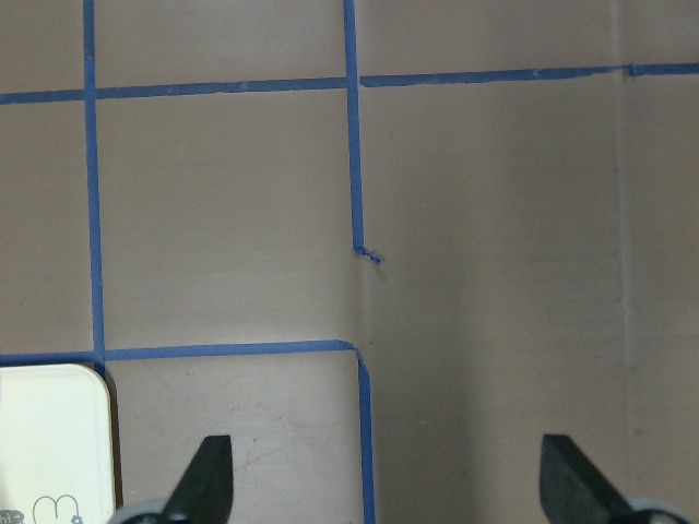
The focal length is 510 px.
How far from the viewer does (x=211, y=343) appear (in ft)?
1.514

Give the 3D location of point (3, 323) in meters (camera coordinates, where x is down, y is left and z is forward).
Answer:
(0.055, 0.319, 0.462)

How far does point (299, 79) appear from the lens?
0.462m

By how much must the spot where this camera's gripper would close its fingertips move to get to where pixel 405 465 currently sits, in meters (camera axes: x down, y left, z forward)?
(0.125, -0.036, 0.299)

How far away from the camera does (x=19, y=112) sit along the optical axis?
1.519ft

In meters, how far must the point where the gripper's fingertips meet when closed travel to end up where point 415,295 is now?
0.305

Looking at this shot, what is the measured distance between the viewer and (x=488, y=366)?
0.460 metres

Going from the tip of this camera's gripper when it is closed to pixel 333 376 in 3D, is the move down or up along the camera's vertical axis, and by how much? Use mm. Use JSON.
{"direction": "down", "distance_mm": 44}

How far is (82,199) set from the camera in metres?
0.462

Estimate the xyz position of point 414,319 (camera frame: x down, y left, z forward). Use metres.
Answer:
(0.050, -0.057, 0.461)

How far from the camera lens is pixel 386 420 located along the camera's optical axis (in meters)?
0.460

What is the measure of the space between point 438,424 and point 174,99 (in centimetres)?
38.1

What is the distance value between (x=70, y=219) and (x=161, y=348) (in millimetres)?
144

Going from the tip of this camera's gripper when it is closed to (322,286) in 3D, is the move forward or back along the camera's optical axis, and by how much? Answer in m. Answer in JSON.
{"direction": "forward", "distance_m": 0.301}

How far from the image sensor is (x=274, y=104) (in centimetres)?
46.2

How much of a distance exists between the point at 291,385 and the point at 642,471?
32.9 cm

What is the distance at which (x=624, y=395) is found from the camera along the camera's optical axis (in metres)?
0.459

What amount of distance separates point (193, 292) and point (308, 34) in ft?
0.845

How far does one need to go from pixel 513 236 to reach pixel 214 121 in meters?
0.292

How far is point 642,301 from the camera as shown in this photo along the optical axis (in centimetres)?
46.0

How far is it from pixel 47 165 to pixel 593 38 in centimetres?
51.3

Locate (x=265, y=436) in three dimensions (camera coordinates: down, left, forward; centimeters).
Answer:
(15.6, 7.8, 46.1)
